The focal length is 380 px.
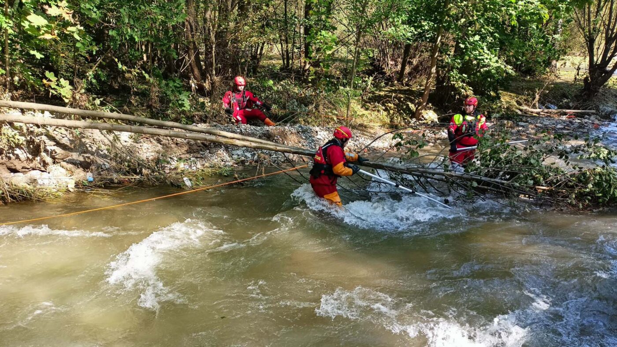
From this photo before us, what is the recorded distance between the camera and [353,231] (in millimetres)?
6027

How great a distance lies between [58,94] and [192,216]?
14.5 ft

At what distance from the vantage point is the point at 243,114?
33.9 ft

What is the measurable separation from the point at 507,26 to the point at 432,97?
3024mm

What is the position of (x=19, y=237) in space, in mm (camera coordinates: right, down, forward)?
(-3953, 878, 5195)

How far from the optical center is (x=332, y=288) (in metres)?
4.51

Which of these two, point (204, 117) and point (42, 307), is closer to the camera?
point (42, 307)

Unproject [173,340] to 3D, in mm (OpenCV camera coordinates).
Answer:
(-1318, 1631, 3703)

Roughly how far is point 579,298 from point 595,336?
592 mm

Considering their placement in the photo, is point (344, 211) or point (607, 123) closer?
point (344, 211)

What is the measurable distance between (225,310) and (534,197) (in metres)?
5.81

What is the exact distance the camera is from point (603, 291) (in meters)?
4.48

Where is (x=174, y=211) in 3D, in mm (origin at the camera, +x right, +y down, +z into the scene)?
(-2228, 635, 6324)

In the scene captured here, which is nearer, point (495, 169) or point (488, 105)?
point (495, 169)

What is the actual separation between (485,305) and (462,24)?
28.7ft

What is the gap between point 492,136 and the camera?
24.2 feet

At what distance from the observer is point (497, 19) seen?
10.6 metres

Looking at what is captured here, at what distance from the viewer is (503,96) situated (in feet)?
46.3

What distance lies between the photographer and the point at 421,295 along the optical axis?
14.5ft

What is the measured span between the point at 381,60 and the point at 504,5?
5.02m

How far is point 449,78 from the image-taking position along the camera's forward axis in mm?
12148

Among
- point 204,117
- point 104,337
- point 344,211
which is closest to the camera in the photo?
point 104,337

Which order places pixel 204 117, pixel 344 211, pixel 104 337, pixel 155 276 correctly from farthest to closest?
pixel 204 117 → pixel 344 211 → pixel 155 276 → pixel 104 337
